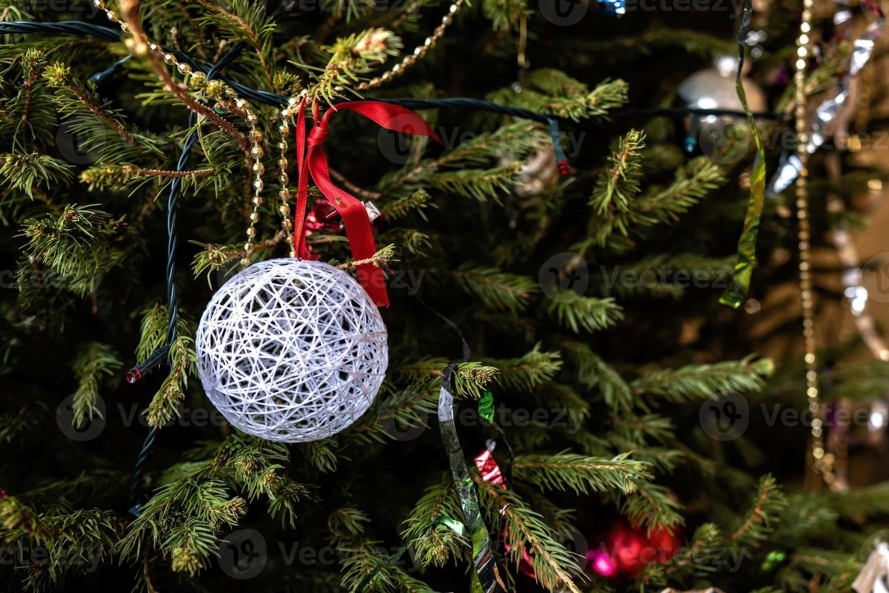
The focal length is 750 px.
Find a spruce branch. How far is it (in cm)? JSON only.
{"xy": [580, 471], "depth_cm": 34.6}
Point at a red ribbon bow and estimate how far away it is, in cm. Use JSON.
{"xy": [338, 195], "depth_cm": 32.1}
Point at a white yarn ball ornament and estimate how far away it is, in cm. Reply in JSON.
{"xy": [291, 350], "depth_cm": 29.2}
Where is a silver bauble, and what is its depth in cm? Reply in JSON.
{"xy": [719, 98], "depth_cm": 43.3}
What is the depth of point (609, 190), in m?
0.366
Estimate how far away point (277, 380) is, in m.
0.291
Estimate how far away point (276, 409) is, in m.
0.295
